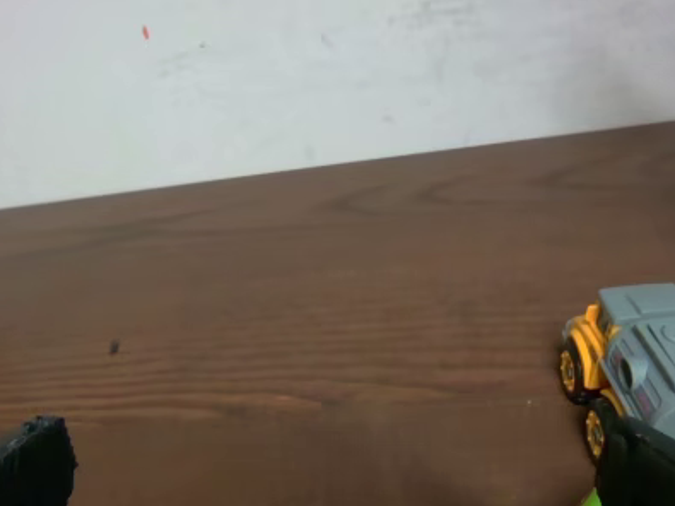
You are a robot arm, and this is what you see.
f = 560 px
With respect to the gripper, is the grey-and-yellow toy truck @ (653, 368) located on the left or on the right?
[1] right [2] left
[1] right
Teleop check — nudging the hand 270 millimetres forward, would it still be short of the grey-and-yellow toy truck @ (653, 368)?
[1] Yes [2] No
[2] No
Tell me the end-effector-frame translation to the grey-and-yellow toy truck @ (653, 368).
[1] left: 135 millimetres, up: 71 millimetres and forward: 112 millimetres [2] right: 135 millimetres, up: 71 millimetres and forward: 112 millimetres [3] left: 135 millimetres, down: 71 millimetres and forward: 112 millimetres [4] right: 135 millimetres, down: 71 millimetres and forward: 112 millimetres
[4] right: 135 millimetres, down: 71 millimetres and forward: 112 millimetres
